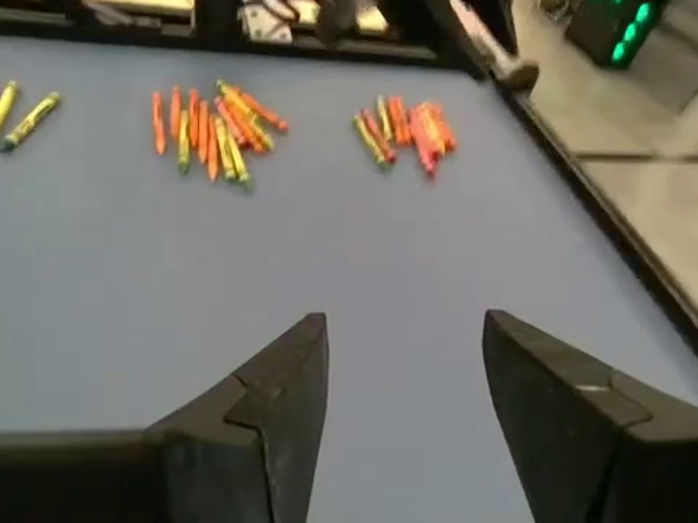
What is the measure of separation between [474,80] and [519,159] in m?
0.16

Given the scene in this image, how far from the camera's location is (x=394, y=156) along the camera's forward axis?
0.48 metres

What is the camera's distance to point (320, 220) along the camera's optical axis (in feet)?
1.35

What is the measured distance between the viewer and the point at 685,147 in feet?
8.43

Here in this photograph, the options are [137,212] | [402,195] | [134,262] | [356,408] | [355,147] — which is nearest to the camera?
[356,408]

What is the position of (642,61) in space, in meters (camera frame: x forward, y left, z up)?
(3.163, -2.006, 1.368)

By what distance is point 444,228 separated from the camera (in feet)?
1.43

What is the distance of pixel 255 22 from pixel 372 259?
37.4 cm

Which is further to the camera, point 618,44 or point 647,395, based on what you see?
point 618,44

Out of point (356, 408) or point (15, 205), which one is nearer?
point (356, 408)

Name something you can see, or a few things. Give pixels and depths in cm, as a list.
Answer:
- crayon groups (208, 124): 46.2 cm

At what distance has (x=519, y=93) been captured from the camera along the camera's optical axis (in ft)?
2.04

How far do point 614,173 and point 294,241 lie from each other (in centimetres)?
231.0

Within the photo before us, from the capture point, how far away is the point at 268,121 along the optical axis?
0.49m

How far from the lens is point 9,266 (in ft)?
1.07

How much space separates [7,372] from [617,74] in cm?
362.0

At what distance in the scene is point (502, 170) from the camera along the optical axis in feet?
1.70

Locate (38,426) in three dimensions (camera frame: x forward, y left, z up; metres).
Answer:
(0.265, 0.172, -0.092)
